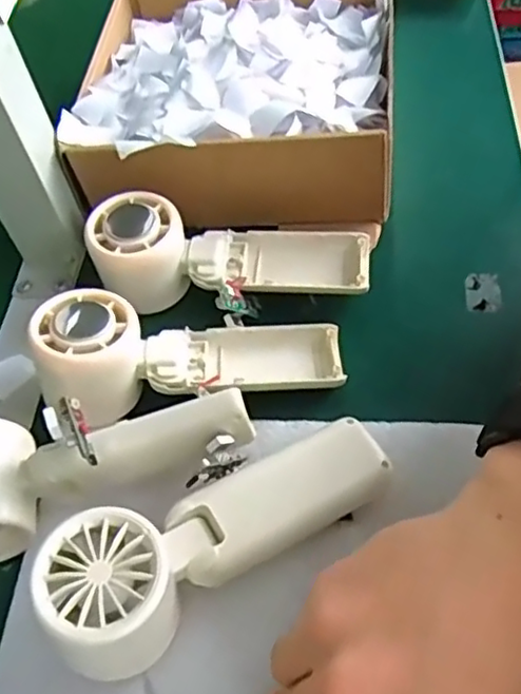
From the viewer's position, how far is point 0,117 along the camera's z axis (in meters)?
0.358

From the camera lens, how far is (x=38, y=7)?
0.791 m

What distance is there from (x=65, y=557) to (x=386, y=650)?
0.450 ft

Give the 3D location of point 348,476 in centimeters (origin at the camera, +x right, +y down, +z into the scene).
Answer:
(4.1, 6.1, 31.7)

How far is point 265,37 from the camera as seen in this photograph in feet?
1.472

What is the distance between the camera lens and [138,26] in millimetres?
514

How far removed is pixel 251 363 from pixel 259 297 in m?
0.044

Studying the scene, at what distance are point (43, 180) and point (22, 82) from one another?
5.6cm

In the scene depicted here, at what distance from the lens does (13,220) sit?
428mm

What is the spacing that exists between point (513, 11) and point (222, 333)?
159.4 cm

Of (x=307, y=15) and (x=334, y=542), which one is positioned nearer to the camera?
(x=334, y=542)

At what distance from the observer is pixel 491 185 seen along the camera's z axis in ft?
1.491

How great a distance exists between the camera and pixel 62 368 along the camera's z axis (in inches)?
13.16

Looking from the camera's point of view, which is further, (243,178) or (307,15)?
(307,15)

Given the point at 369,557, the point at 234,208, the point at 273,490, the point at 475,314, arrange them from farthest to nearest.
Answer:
1. the point at 234,208
2. the point at 475,314
3. the point at 273,490
4. the point at 369,557

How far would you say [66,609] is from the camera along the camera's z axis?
261 millimetres

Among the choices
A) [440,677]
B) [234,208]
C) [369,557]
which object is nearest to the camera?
[440,677]

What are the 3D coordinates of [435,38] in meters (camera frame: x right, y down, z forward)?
(0.141, -0.250, 0.534)

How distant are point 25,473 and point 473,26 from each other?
1.614 feet

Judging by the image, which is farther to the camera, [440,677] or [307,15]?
[307,15]

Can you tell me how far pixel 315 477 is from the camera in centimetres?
31.6

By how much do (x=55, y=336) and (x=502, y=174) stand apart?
316 mm

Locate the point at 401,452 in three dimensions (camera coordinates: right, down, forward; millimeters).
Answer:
(71, 53, 340)
